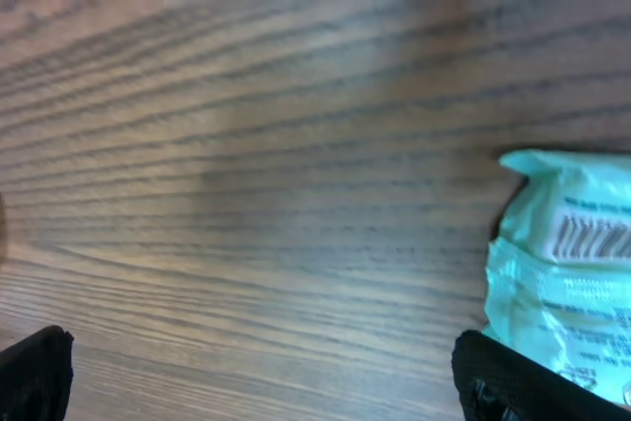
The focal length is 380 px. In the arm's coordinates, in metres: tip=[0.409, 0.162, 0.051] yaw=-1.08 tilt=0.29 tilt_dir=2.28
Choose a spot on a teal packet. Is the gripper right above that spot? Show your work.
Teal packet: pixel (568, 268)
Spot straight below the gripper: (314, 234)
Offset right in the image: about 0.073 m
Offset up in the image: about 0.013 m, ignoring height (the point only appears below the landing spot because of the viewpoint)
Image right, in the arm's axes = (cos(yaw), sin(yaw)) = (cos(-1.08), sin(-1.08)) = (0.471, -0.882)
Image up, in the arm's axes = (-sin(yaw), cos(yaw)) = (0.882, 0.471)
Move = offset right * image right + offset up * image up = 0.073 * (0.471, -0.882) + 0.013 * (0.882, 0.471) = (0.046, -0.058) m
Goal = tip + move = (0.409, 0.162) + (0.046, -0.058) = (0.455, 0.104) m
Distance to move = sqrt(0.046^2 + (-0.058)^2) = 0.074 m
Lined up (within 0.02 m)? 0.074 >= 0.02, so no
